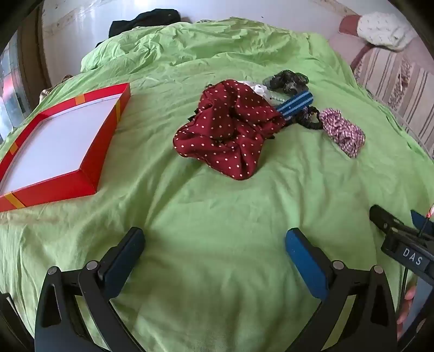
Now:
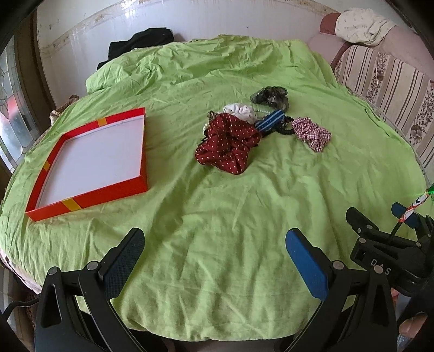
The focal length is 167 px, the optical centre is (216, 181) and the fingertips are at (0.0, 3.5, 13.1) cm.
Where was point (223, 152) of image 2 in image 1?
[220, 139]
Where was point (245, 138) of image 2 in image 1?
[259, 121]
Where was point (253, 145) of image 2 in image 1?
[269, 134]
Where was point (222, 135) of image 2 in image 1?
[222, 110]
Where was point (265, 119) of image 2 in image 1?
[287, 102]
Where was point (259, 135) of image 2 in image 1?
[281, 120]
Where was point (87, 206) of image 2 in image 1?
[30, 205]
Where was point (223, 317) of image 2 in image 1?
out of view
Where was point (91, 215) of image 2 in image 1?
[28, 219]
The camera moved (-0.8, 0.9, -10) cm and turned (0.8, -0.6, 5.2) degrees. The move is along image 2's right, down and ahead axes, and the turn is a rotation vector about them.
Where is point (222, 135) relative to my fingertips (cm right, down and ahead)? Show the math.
Match in image 1: (222, 110)
Lens distortion: small
Corrected for the turn = (222, 110) rotated by (-0.8, 0.6, -5.2) degrees = (217, 112)
Disparity in y = 112 - 135 = -23 px
Pixels from centre = 112 - 181 = -69 px
Depth = (focal length × move down - pixels from centre × move ahead) / disparity = (167 × 0.9 - (-69) × (-10)) / (-23) = (150.3 - 690) / (-23) = -539.7 / (-23) = 23.5 cm
Right of the camera = (x - centre x) × depth / focal length = (222 - 216) × 23.5 / 167 = 0.8 cm
Down from the camera = (y - centre y) × depth / focal length = (135 - 181) × 23.5 / 167 = -6.5 cm
From the fingertips = (right, down, depth) - fingertips = (0.8, -6.5, 23.5) - (0.0, 3.5, 13.1) = (0.8, -10.0, 10.4) cm
Between the fingers? no
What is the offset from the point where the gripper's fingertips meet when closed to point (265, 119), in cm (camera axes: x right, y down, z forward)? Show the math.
Match in image 1: (287, 102)
Lens distortion: too large to triangulate
Depth ≈ 28.5 cm
Right of the camera ≈ 9.2 cm
Down from the camera ≈ -11.5 cm
From the fingertips = (right, down, depth) - fingertips = (9.2, -11.5, 28.5) - (0.0, 3.5, 13.1) = (9.2, -15.0, 15.4) cm
Between the fingers? no
